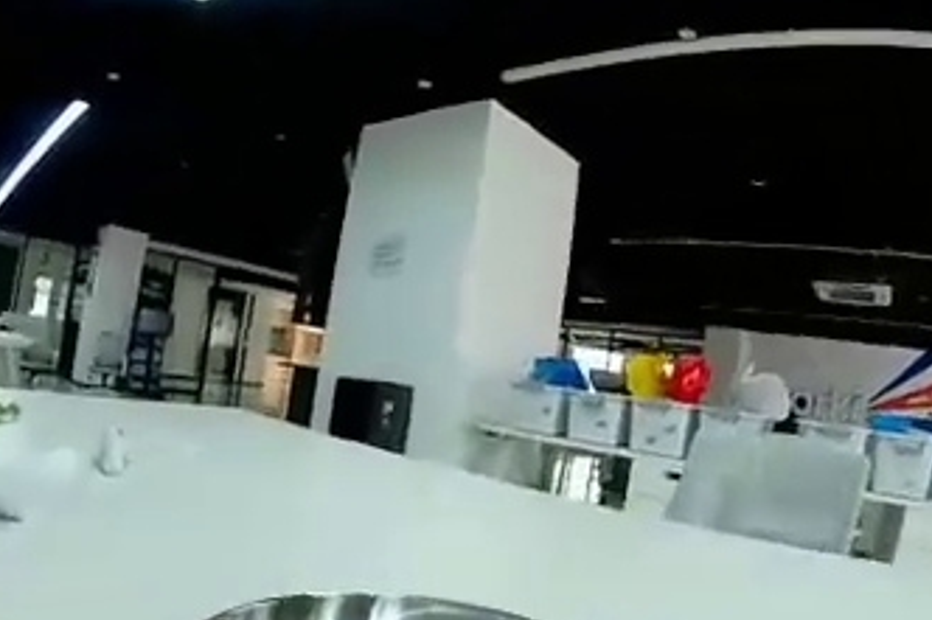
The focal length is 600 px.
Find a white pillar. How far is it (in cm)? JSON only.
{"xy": [461, 206], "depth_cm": 300.6}
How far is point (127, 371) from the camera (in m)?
5.520
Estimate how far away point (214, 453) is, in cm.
111.0
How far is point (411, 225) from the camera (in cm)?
321.8
